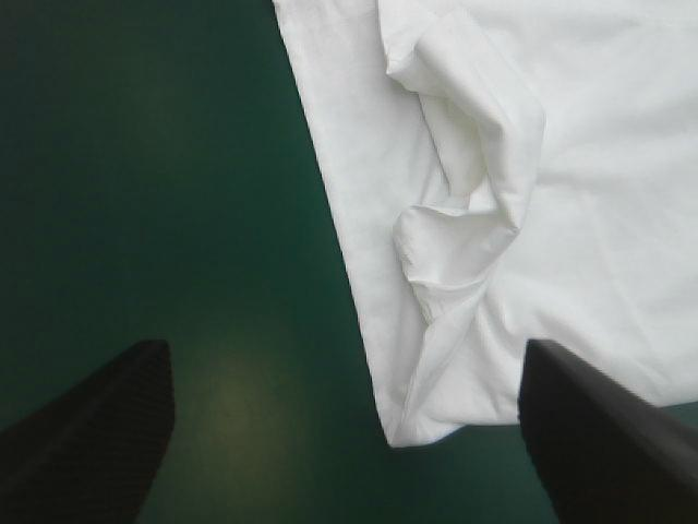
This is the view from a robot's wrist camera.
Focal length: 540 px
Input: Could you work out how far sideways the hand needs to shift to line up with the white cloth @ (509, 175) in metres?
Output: right: 0.088
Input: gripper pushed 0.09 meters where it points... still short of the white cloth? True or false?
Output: True.
